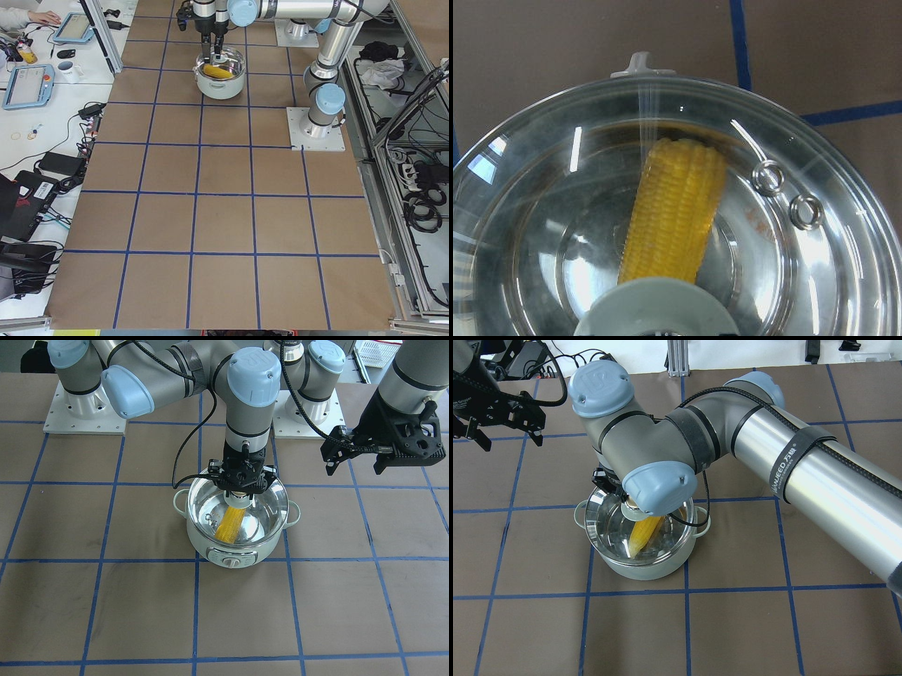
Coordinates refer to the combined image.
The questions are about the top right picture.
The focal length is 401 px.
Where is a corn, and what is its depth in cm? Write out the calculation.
Pixel: (681, 209)
Endpoints: (633, 205), (712, 226)
Size in the image = sqrt((712 - 633)^2 + (226 - 205)^2) = 82 px
True size: about 4.9 cm
Depth = focal length * true size / size in the image = 401 * 4.9 / 82 = 24.0 cm
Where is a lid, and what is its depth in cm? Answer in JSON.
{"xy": [501, 260], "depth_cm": 24.1}
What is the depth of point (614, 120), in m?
0.201
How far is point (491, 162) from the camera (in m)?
0.192
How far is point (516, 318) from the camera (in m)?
0.260
